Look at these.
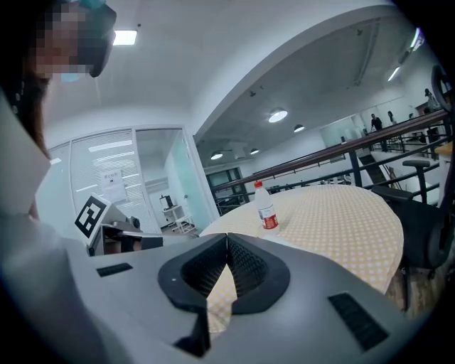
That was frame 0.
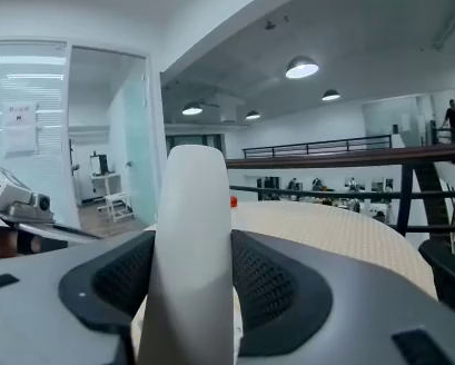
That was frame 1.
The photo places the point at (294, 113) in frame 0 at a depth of 3797 millimeters.
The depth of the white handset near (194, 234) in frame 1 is 95 millimeters.
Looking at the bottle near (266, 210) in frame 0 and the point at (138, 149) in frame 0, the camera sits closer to the bottle near (266, 210) in frame 0.
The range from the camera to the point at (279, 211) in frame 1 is 858 millimeters.
